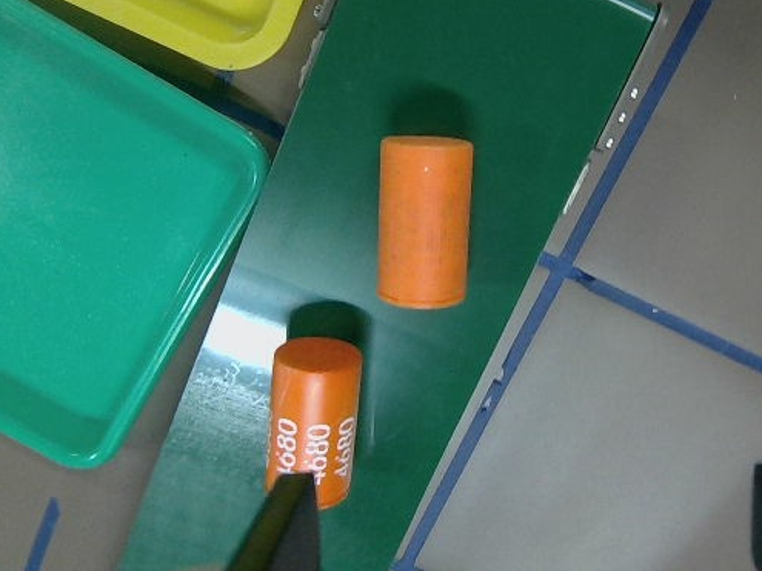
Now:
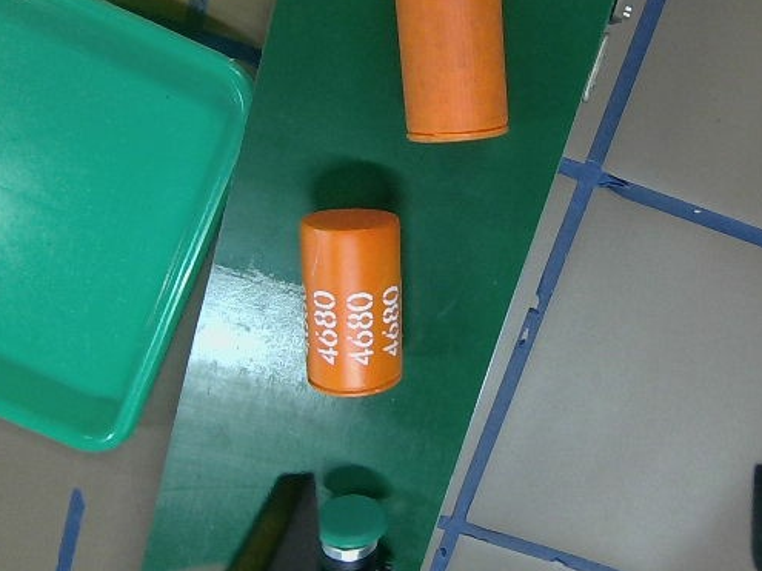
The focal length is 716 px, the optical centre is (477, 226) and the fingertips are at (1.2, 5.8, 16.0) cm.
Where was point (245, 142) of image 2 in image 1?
[256, 217]
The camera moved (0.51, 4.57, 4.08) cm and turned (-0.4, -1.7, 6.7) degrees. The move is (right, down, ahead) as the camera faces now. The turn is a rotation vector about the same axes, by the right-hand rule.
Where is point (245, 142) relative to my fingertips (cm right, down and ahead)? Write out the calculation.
Same point in image 1: (256, 217)
Lens distortion: small
With the camera's turn undone = (256, 217) rotated by (0.4, 1.7, -6.7) degrees = (279, 237)
Shift in y = 237 - 142 = 95 px
Pixels from centre = 237 - 226 = 11 px
Depth = (focal length * move down - pixels from centre * move ahead) / shift = (716 * 4.57 - 11 * 4.08) / 95 = (3272.12 - 44.88) / 95 = 3227.24 / 95 = 34.0 cm
Right of the camera = (x - centre x) * depth / focal length = (245 - 477) * 34.0 / 716 = -11.0 cm
Down from the camera = (y - centre y) * depth / focal length = (142 - 226) * 34.0 / 716 = -4.0 cm
From the fingertips = (right, down, depth) - fingertips = (-11.0, -4.0, 34.0) - (1.2, 5.8, 16.0) = (-12.2, -9.8, 18.0) cm
Would the fingertips close on that exact spot? no
